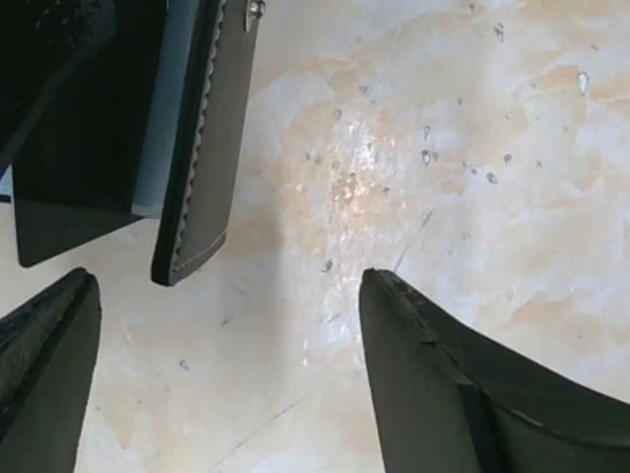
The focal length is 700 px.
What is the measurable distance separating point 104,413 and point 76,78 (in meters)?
0.10

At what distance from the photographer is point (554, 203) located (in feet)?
0.71

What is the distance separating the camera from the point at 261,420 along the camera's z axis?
8.31 inches

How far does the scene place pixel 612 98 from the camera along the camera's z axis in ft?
0.70

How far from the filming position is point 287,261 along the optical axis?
0.670ft

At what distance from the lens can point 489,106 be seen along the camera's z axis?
208 mm

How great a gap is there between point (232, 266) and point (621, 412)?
134 millimetres

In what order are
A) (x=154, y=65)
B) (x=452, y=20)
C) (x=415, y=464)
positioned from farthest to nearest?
(x=452, y=20) → (x=154, y=65) → (x=415, y=464)

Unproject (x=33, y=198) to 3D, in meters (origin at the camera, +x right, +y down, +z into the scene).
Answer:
(-0.069, -0.009, 0.166)

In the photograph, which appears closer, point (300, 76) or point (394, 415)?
point (394, 415)

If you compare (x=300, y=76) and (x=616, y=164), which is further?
(x=616, y=164)

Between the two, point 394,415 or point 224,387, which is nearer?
point 394,415

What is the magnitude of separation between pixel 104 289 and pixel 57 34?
87 millimetres

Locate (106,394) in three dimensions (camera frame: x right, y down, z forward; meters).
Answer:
(-0.061, 0.045, 0.201)

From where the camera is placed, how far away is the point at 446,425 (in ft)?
0.32

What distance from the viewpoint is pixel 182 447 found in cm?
20.8

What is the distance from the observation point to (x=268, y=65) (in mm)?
193

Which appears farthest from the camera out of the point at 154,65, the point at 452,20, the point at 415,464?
the point at 452,20

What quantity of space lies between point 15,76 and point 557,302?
17.1 centimetres

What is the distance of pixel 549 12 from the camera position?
0.21 m

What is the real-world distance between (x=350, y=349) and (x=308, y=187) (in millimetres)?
50

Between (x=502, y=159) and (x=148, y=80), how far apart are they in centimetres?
10.6

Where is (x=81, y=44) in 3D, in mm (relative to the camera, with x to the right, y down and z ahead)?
(-47, -39, 135)
